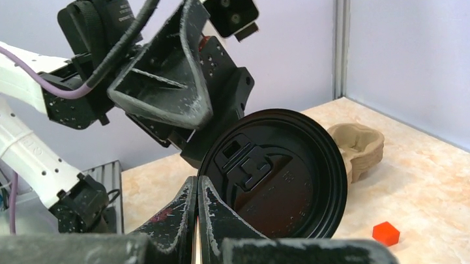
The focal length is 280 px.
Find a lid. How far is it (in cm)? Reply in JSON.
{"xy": [272, 166], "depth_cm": 17.8}
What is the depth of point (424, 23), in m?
0.600
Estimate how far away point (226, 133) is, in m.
0.169
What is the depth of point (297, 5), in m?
0.764
